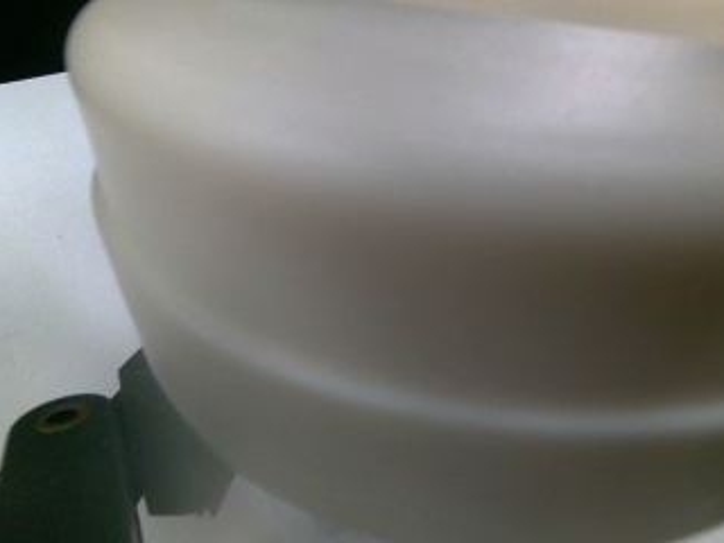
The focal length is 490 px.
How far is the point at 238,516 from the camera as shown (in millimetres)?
126

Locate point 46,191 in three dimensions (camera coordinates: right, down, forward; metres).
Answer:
(-0.152, -0.039, 0.249)

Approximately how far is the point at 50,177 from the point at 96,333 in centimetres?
12.6

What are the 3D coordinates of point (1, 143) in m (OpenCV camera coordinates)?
(-0.201, -0.072, 0.291)

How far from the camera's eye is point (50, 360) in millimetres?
167

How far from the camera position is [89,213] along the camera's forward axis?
23.3 centimetres

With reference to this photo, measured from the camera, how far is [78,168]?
0.266m

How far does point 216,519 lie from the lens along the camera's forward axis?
126 mm

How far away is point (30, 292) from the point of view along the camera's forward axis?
0.193 m

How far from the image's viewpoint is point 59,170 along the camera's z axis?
26.5cm

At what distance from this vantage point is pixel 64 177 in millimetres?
259

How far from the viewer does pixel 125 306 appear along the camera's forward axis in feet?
0.613

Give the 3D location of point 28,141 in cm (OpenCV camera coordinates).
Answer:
(-18.7, -7.3, 29.2)
